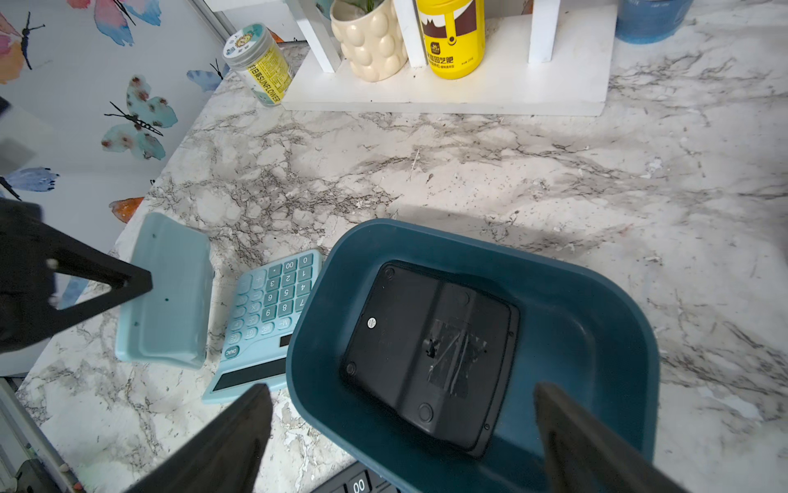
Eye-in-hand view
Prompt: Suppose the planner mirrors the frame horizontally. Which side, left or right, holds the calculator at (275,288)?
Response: right

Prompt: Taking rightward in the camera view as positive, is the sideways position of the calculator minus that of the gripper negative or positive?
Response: negative

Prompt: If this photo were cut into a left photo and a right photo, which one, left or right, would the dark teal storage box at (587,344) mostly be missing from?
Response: left

